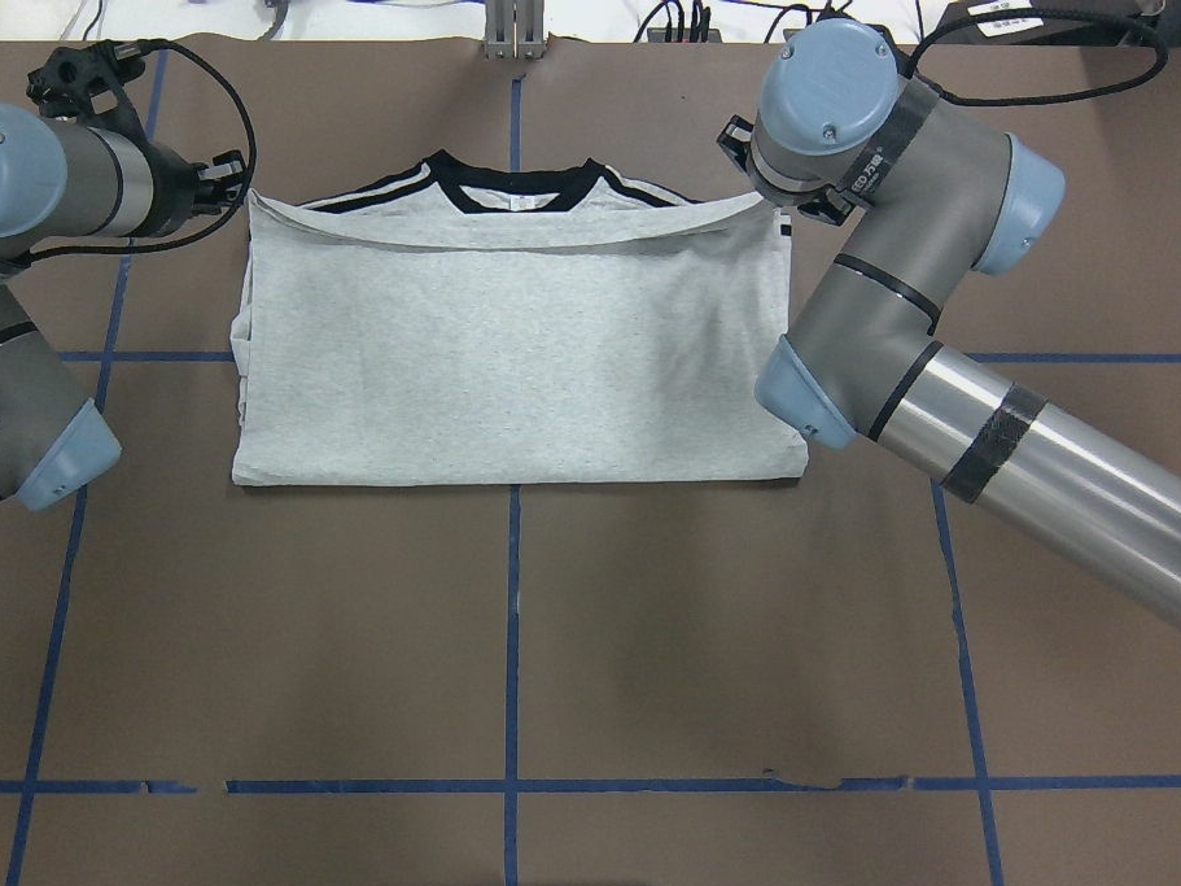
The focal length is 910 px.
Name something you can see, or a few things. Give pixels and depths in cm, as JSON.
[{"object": "aluminium frame post", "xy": [514, 29], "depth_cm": 99.1}]
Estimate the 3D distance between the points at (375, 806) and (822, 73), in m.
0.634
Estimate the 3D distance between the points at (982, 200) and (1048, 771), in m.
0.498
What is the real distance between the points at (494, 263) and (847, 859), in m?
0.636
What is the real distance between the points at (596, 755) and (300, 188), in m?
0.654
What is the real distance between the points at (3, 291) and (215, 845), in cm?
45.4
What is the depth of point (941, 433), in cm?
55.4
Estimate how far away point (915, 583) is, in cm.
82.2
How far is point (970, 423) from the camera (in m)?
0.545
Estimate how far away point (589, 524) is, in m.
0.840
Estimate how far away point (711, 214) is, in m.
0.922
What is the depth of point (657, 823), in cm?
75.1
